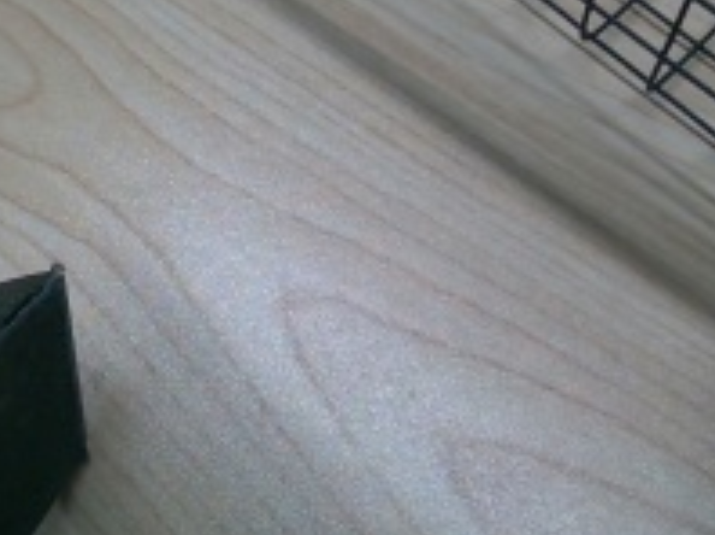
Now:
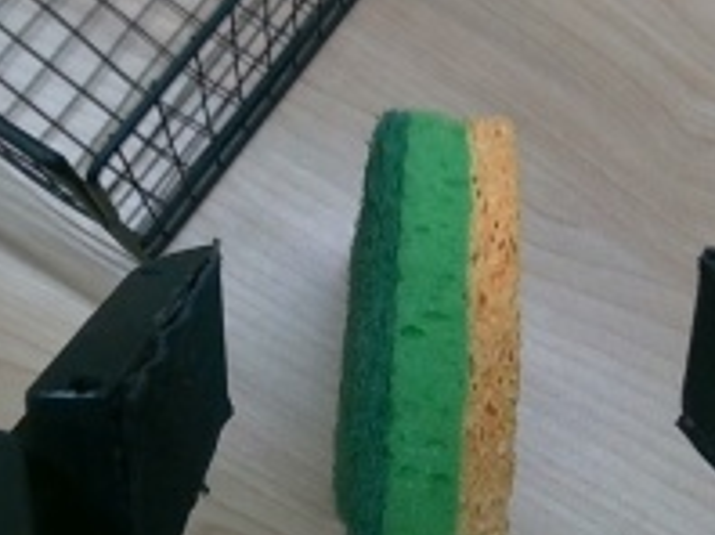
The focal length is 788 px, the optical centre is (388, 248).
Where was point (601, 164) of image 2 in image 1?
out of view
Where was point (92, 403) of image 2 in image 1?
on the gripper
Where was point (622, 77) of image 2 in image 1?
out of view
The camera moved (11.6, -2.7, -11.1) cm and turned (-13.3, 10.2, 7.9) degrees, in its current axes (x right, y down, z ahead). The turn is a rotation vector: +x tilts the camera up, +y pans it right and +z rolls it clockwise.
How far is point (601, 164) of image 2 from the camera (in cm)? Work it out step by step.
In image 1: out of view, so can't triangulate
Depth ≈ 24.6 cm
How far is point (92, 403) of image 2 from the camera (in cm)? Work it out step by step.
In image 1: it moves with the camera, so can't triangulate
Depth ≈ 6.8 cm
